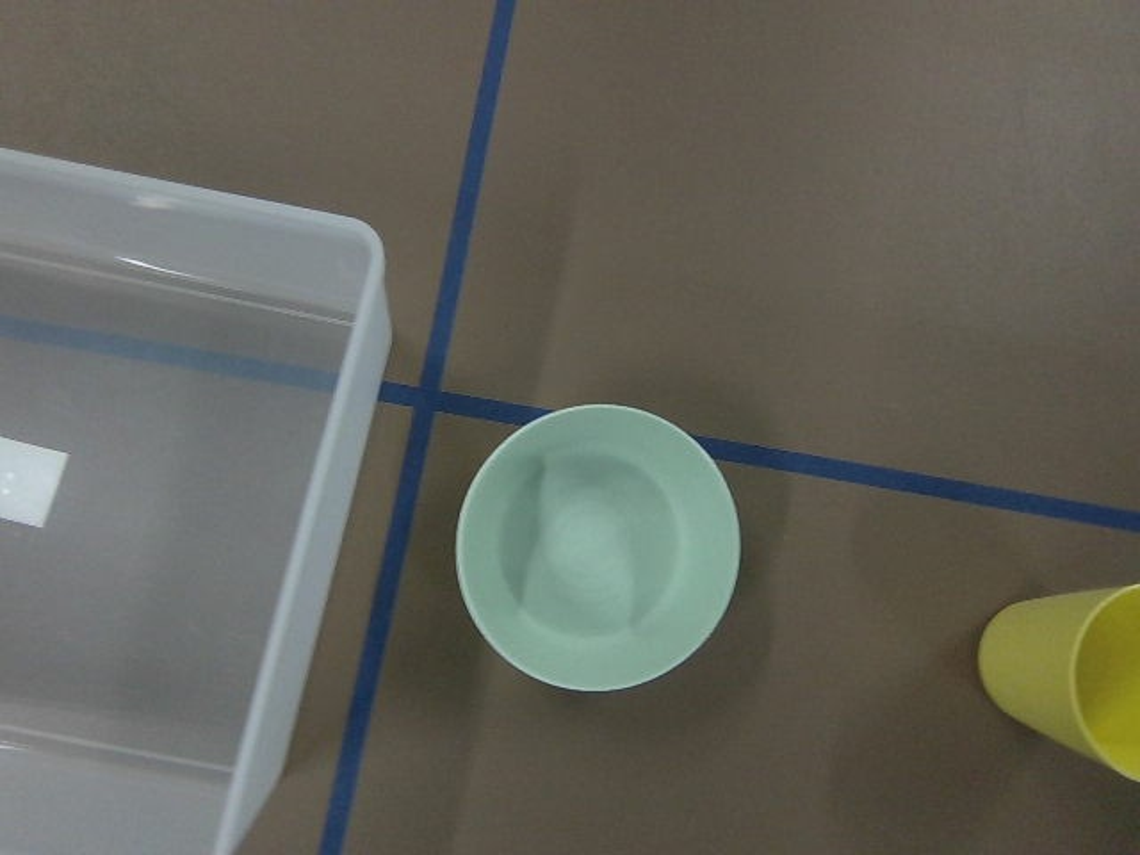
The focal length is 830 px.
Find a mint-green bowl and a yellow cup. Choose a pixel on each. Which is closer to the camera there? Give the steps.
Mint-green bowl: pixel (599, 547), depth ≈ 38.9 cm
Yellow cup: pixel (1058, 658), depth ≈ 33.3 cm
Depths: 33.3 < 38.9
Closer: yellow cup
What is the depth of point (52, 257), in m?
0.384
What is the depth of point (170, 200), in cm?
29.9
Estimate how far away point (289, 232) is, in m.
0.309
